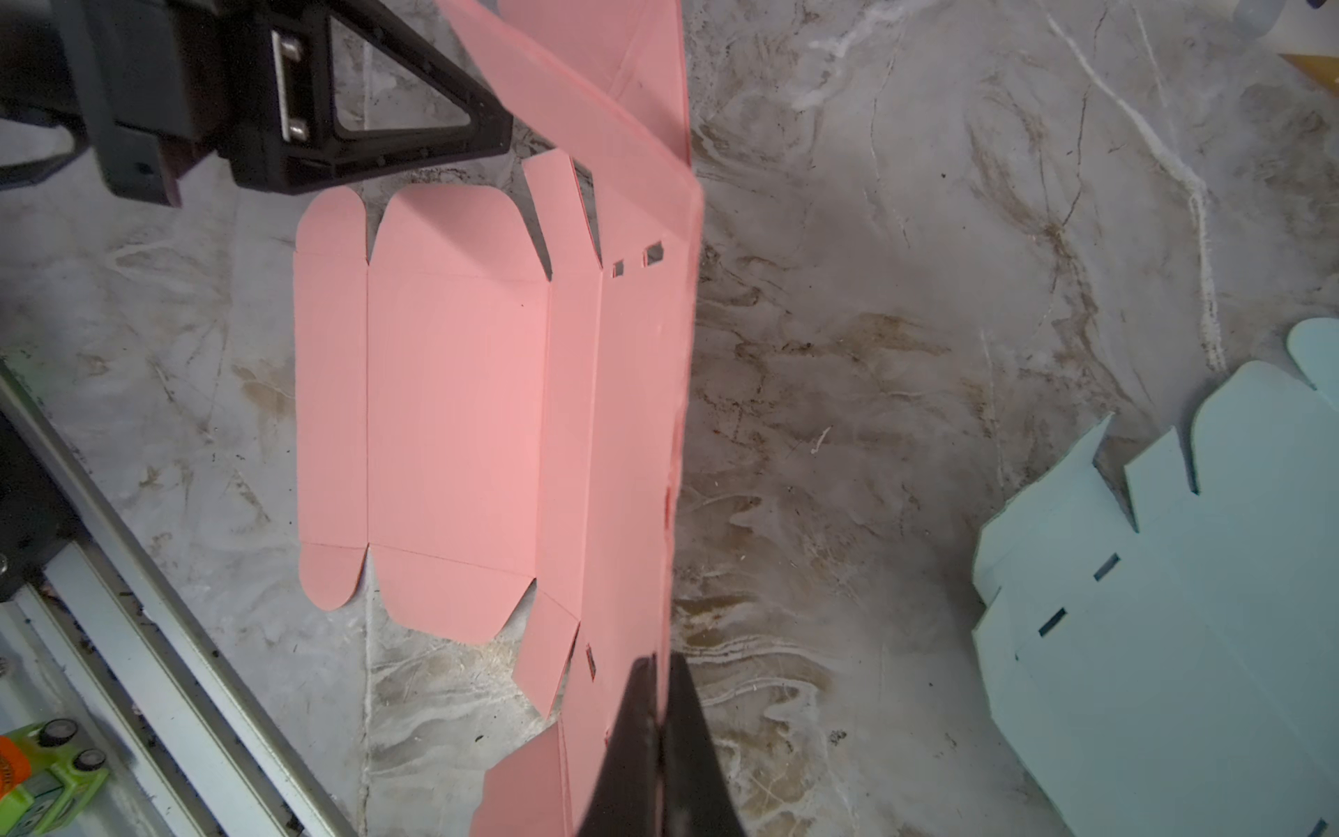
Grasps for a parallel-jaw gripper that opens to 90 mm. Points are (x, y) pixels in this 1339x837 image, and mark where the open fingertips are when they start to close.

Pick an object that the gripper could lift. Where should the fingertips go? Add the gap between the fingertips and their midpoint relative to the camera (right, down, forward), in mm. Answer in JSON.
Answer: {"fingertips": [[1083, 518], [1199, 432]], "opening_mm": 84, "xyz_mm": [268, 32, 259]}

